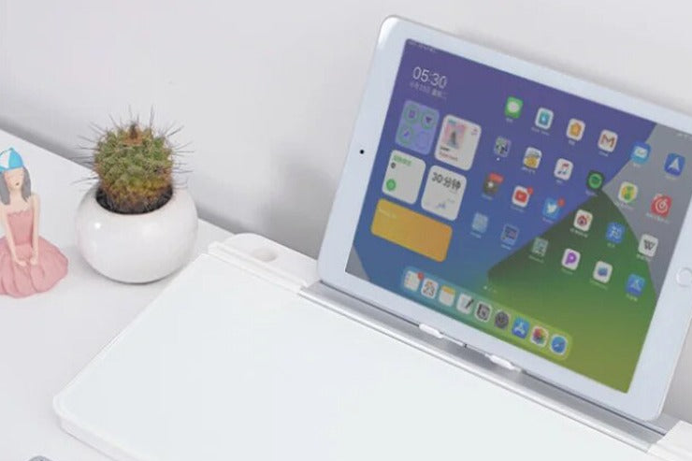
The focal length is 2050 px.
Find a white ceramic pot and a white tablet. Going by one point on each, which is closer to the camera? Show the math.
White ceramic pot: pixel (136, 238), depth ~ 134.6 cm
White tablet: pixel (528, 212), depth ~ 120.4 cm
Depths: 120.4 < 134.6
Closer to the camera: white tablet
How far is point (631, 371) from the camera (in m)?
1.189
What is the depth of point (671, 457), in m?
1.183
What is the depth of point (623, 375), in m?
1.193
